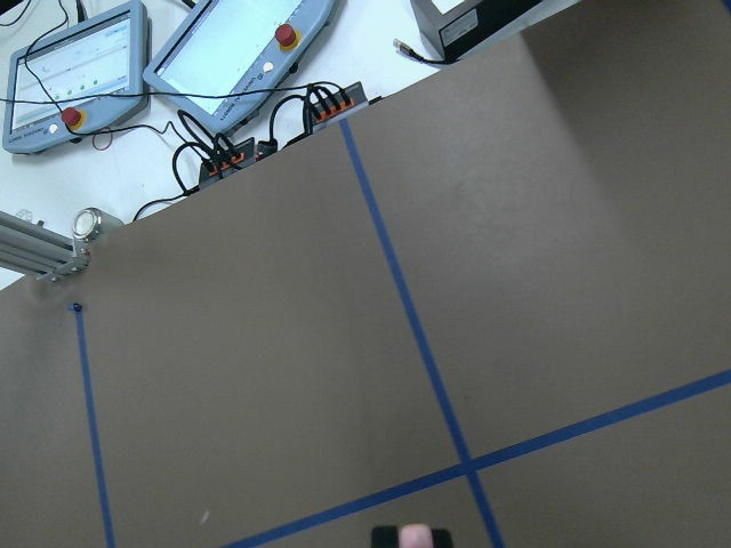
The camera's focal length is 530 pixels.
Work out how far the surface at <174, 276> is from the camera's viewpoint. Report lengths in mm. About 635 mm.
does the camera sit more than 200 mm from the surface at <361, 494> Yes.
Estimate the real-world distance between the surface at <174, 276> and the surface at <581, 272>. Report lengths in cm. About 45.4 cm.
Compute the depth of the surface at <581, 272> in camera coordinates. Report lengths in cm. About 48.8 cm.
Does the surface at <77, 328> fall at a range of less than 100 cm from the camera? Yes.
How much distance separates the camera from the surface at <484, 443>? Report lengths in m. About 0.475 m.
